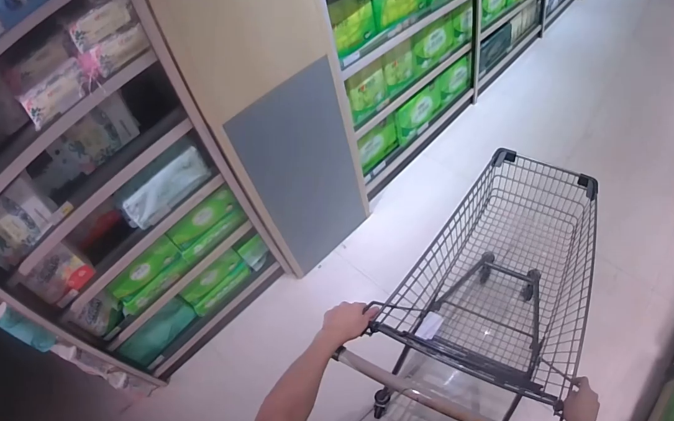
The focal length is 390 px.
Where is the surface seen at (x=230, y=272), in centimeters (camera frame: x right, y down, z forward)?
(-49.1, 29.2, 171.5)

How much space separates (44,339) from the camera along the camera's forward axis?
1078 millimetres

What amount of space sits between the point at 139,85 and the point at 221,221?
69.6cm

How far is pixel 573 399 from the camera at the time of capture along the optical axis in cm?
55.1

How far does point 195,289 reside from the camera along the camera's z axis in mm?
1634

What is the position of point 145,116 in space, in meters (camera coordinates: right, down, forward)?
(-0.877, -0.405, 1.555)

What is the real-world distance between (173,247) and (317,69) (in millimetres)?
875

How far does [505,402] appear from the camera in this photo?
137.3cm

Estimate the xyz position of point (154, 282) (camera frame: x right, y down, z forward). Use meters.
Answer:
(-0.747, 0.312, 1.439)

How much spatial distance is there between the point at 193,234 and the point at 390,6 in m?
1.274

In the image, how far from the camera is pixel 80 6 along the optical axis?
0.761 m

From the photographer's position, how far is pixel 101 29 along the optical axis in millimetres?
815

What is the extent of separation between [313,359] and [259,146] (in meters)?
0.883

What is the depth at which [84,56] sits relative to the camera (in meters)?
0.840

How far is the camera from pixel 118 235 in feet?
4.212

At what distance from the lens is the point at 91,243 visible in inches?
49.03
